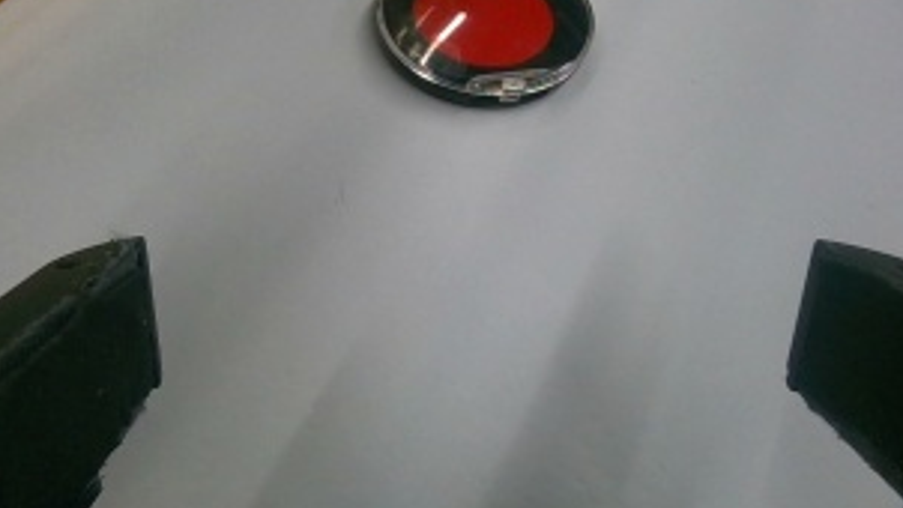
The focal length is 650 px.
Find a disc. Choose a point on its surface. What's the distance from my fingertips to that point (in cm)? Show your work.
Where the fingertips would meet: at (471, 261), depth ≈ 11.4 cm
Disc: at (485, 22), depth ≈ 18.9 cm
Forward = object depth − fingertip depth = 18.9 − 11.4 = 7.5 cm
Right of the fingertips ≈ 1.1 cm
Down from the fingertips ≈ -6.5 cm
Distance = √(forward² + right² + down²) = √(7.5² + 1.1² + (-6.5)²) = 10.0 cm
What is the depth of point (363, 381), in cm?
14.2
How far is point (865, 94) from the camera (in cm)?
19.4
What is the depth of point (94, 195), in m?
0.16
